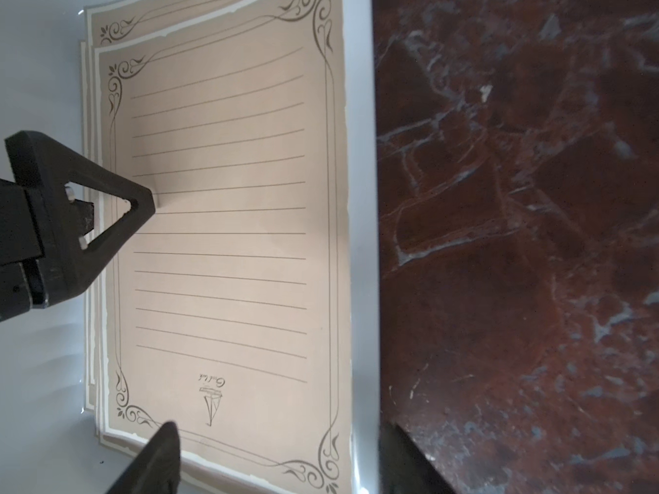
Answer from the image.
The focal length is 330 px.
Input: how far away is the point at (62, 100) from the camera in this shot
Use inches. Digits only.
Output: 8
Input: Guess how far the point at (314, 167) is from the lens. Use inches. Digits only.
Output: 7
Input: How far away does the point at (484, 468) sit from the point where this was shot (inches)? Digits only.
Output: 6
